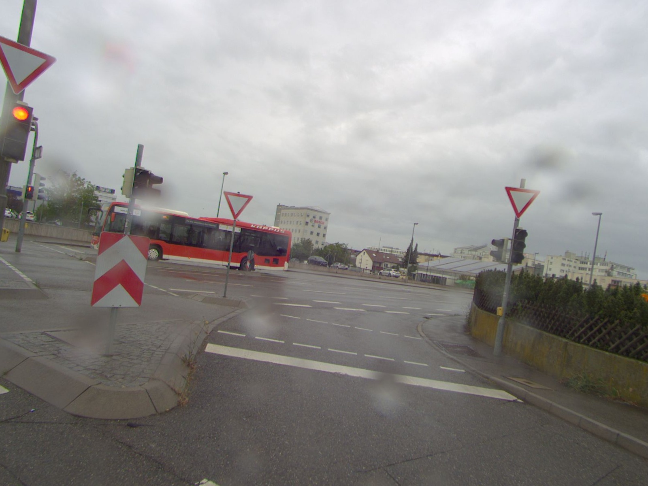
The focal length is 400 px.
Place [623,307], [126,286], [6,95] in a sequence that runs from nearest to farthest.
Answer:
1. [126,286]
2. [6,95]
3. [623,307]

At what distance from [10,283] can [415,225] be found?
49.6 meters

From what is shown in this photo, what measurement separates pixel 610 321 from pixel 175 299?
9.71 metres

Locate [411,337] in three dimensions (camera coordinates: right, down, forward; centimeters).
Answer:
(241, 253, 1090)

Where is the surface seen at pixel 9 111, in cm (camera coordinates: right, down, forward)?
(-478, -192, 627)

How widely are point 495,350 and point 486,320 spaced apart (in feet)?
4.01

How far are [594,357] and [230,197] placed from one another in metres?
9.27

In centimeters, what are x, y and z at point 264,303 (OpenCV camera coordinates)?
(-190, 187, 1278)

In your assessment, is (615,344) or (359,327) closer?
(615,344)

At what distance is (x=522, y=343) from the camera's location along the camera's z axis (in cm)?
944

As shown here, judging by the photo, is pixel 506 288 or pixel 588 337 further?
pixel 506 288

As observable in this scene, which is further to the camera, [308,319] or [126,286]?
[308,319]

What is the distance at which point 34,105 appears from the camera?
6458 mm

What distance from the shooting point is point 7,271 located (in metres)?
10.9

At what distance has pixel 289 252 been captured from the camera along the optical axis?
28827mm

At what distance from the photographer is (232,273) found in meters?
23.5

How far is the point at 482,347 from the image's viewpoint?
440 inches

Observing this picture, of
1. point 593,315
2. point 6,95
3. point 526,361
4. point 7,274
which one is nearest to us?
point 6,95

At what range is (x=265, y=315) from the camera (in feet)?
33.6

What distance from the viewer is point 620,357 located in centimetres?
672

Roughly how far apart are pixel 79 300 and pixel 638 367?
34.2ft

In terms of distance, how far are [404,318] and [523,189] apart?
7.58 metres

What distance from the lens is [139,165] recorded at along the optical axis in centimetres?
843
